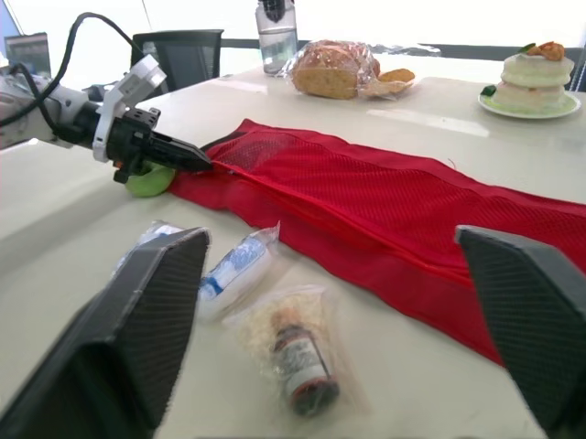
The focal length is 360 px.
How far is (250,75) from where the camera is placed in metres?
0.79

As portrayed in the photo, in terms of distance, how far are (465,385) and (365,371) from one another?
0.05m

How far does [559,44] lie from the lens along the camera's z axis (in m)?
0.42

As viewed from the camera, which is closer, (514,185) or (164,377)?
(164,377)

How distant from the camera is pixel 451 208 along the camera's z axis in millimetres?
295

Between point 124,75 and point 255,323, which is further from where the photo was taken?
point 124,75

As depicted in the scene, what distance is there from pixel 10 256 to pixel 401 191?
0.38 meters

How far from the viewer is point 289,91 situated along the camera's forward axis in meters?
0.66

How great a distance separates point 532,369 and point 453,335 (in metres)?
0.16

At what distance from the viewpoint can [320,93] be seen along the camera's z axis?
60.0 cm

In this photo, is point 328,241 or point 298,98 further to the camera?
point 298,98

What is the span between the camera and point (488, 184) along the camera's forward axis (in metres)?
0.33

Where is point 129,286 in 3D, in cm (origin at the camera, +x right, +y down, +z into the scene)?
(-3.0, 1.3, 6.5)

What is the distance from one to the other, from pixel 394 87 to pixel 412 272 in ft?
1.24

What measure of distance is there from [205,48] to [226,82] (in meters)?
0.31

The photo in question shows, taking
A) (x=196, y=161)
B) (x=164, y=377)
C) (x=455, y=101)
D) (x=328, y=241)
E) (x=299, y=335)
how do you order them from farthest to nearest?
(x=455, y=101) > (x=196, y=161) > (x=328, y=241) > (x=299, y=335) > (x=164, y=377)

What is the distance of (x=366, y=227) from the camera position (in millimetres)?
284

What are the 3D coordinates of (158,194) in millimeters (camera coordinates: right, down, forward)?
(-155, -27, 405)

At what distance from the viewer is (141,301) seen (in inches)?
2.50

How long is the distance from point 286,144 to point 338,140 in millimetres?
62

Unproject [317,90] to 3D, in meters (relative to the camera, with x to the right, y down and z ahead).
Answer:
(0.038, -0.214, 0.595)

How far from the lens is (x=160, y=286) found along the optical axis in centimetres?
7.0

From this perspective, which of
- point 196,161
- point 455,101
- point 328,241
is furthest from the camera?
point 455,101
